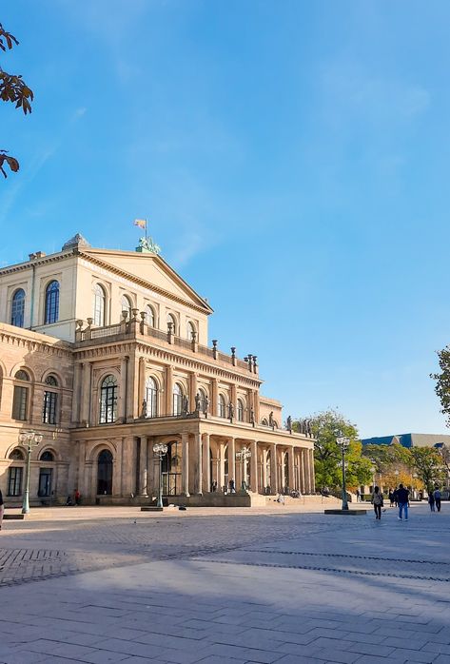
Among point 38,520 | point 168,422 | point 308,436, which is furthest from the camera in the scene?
point 308,436

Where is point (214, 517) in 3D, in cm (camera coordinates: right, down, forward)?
(-54, 949, 3098)

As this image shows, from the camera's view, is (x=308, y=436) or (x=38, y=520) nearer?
(x=38, y=520)

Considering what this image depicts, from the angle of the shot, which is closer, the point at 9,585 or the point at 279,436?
the point at 9,585

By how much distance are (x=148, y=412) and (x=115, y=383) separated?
12.6ft

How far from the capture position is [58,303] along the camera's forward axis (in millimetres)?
53219

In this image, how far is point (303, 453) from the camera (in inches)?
2596

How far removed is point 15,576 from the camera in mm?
10422

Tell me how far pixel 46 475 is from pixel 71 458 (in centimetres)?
302

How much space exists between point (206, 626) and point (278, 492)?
52.5 m

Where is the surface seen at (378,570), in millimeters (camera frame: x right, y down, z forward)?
(2791, 4343, 11008)

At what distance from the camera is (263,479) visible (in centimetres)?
5969

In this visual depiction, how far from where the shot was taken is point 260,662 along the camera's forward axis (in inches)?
210

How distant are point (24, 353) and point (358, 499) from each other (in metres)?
48.3

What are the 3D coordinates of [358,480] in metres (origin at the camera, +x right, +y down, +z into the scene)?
(17.03, 19.04, 77.25)

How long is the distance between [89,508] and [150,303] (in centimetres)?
2446

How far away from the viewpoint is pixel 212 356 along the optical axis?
61.2m

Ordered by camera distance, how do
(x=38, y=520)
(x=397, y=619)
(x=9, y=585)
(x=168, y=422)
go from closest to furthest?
(x=397, y=619) < (x=9, y=585) < (x=38, y=520) < (x=168, y=422)

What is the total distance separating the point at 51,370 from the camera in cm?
4931

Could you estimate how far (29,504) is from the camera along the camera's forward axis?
45.3m

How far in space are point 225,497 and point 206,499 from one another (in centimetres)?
134

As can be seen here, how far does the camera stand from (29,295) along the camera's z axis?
55.1m

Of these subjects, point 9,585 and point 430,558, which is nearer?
point 9,585
